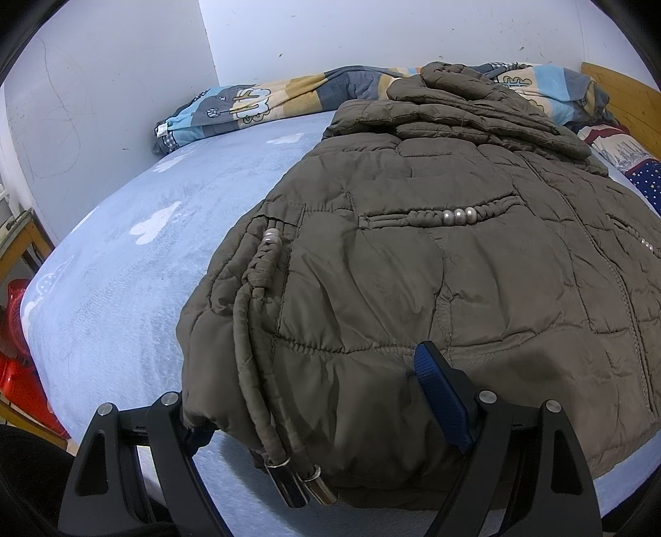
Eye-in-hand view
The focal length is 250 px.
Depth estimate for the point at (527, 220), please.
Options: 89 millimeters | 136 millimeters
136 millimeters
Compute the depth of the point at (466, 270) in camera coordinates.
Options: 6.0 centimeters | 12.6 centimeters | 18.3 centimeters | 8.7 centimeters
12.6 centimeters
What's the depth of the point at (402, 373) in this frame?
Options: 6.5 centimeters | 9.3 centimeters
9.3 centimeters
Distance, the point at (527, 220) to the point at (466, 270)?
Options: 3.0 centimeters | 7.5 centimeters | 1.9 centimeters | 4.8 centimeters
7.5 centimeters
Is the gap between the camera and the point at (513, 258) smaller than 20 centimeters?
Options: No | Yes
Yes
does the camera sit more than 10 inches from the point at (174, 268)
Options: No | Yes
No
